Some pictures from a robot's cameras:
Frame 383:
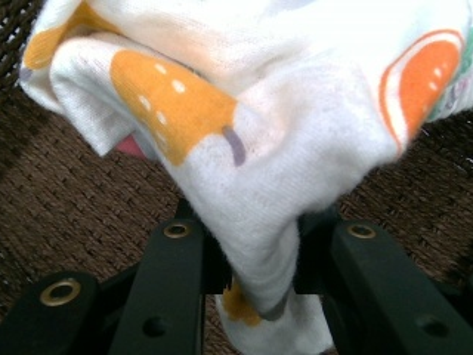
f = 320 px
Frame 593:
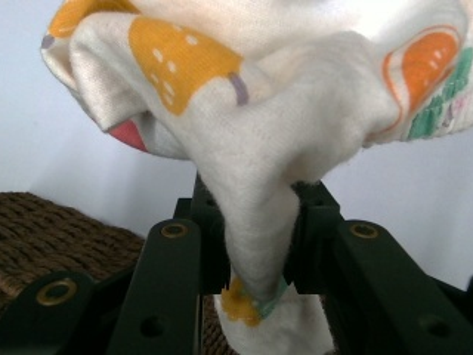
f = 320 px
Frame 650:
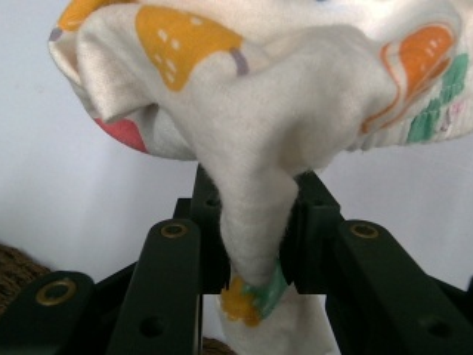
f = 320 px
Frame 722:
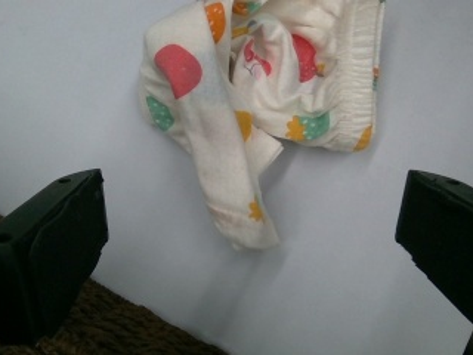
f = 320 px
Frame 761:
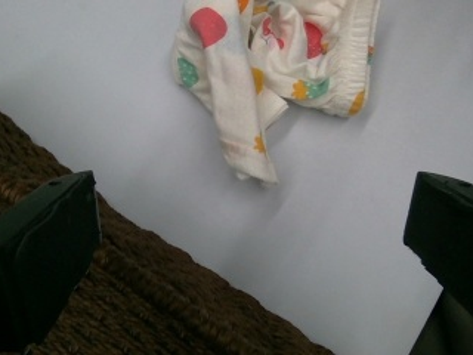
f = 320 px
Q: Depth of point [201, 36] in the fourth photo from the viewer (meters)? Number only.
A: 0.160
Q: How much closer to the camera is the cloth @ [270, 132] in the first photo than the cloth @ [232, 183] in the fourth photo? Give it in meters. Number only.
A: 0.096
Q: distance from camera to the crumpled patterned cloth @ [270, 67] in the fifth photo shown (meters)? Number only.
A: 0.221
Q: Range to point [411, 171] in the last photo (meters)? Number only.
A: 0.221
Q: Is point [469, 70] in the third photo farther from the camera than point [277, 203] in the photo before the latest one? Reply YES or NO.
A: NO
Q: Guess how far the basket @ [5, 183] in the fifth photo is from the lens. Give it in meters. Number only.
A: 0.110
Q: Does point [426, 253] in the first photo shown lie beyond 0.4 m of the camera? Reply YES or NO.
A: NO
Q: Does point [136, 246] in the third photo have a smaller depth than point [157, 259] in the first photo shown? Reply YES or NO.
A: NO
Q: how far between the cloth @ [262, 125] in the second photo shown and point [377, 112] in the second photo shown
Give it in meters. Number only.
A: 0.025
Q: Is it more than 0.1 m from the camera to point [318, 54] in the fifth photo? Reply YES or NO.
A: YES
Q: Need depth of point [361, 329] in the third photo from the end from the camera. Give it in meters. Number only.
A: 0.062
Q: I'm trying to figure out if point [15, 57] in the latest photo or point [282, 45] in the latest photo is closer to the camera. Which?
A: point [282, 45] in the latest photo
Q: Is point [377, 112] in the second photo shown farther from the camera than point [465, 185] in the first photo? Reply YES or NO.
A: NO
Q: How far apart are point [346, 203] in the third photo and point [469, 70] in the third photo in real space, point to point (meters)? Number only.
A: 0.121
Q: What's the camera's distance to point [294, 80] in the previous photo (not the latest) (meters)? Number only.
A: 0.190
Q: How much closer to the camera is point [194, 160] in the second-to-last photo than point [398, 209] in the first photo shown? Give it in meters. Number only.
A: 0.050
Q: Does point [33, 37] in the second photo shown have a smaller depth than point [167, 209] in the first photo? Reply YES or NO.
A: NO
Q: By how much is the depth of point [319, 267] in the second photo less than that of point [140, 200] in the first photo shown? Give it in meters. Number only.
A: 0.151
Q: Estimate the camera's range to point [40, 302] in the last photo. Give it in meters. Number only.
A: 0.065
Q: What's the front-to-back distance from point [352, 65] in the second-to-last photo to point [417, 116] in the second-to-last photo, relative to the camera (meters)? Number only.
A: 0.027
